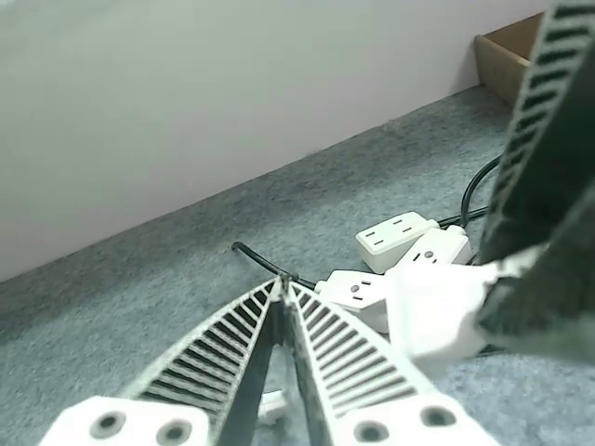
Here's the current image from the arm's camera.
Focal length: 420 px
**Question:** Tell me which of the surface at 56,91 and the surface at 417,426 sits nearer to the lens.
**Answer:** The surface at 417,426

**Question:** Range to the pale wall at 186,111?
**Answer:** 427 mm

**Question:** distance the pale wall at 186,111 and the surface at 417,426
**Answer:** 409 mm

